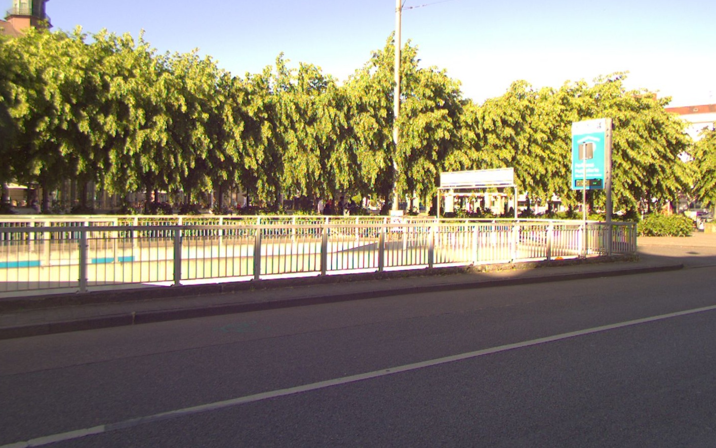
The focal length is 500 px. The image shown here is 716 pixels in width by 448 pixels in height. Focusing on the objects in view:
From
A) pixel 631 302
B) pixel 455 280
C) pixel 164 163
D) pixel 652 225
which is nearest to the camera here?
pixel 631 302

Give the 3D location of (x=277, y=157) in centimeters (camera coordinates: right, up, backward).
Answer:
(-346, 274, -2097)

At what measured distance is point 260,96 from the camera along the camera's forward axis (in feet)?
65.8

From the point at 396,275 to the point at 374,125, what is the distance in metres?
12.3

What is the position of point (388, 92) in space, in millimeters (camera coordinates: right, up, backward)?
(1366, 5899, -23260)

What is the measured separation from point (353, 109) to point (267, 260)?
10633 millimetres

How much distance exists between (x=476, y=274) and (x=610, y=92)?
21.1m

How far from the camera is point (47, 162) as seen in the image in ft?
54.4

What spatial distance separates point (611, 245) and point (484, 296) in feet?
27.4

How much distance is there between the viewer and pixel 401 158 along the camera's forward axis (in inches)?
868

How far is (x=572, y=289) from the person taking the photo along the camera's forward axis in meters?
9.64

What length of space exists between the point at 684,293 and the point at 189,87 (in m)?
16.7

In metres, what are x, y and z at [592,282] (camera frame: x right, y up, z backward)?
(4.76, -1.13, -10.76)

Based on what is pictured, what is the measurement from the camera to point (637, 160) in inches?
1014

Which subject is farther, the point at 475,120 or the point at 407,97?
the point at 475,120

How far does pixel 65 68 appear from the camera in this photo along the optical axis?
15.7 m

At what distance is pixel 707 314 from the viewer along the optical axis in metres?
7.52

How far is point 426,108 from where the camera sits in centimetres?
2145

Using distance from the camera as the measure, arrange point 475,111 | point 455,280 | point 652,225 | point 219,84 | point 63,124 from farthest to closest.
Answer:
1. point 652,225
2. point 475,111
3. point 219,84
4. point 63,124
5. point 455,280

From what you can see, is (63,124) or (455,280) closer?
(455,280)

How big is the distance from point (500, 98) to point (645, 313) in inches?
736

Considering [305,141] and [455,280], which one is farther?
[305,141]

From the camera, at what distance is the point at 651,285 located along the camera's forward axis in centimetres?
1050
